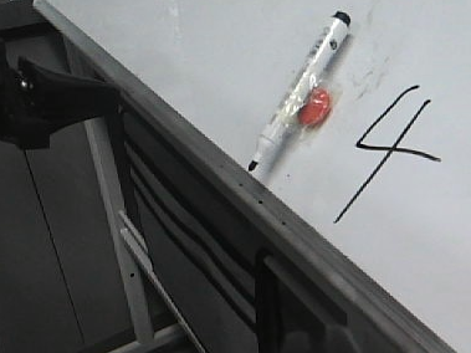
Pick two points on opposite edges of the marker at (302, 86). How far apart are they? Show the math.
Actual span ≈ 13.0 cm
Endpoints: (252, 171), (346, 14)
Span in the image = √((346 − 252)² + (171 − 14)²) = 183 px
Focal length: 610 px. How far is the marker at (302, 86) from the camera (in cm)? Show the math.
Distance from the camera = focal length × actual span ÷ span in the image = 610 × 13.0 ÷ 183 = 43.3 cm
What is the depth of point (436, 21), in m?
0.391
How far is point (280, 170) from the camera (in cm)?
43.3
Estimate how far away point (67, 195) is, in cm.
113.2
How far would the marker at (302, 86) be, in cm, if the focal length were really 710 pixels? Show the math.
Distance from the camera = focal length × actual span ÷ span in the image = 710 × 13.0 ÷ 183 = 50.4 cm
